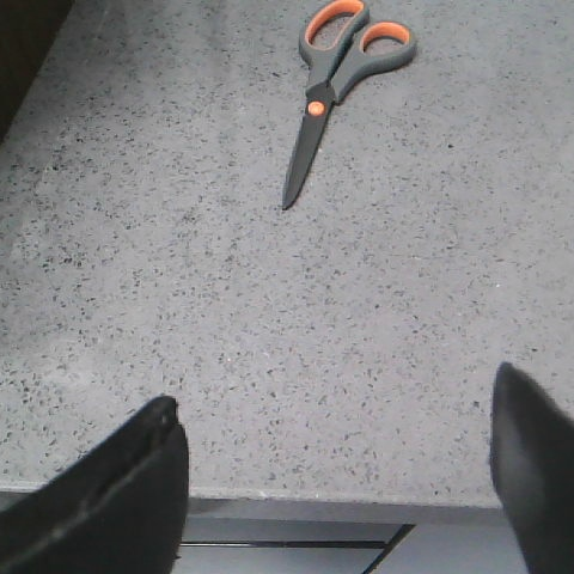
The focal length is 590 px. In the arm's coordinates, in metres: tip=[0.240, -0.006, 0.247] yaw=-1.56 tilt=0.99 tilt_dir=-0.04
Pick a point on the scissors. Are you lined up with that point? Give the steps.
Scissors: at (339, 65)
Spot straight below the gripper: (322, 570)
Error right in the picture ≈ 0.010 m
Error up in the picture ≈ 0.308 m
Picture right, in the arm's axes = (cos(yaw), sin(yaw)) = (cos(-1.56), sin(-1.56)) = (0.011, -1.000)
Picture up, in the arm's axes = (-sin(yaw), cos(yaw)) = (1.000, 0.011)
Move = error right * picture right + error up * picture up = 0.010 * (0.011, -1.000) + 0.308 * (1.000, 0.011) = (0.308, -0.007) m
Target = tip + move = (0.240, -0.006) + (0.308, -0.007) = (0.548, -0.013) m
Length of the move = sqrt(0.308^2 + (-0.007)^2) = 0.308 m
Lined up (within 0.02 m)? 0.308 >= 0.02, so no
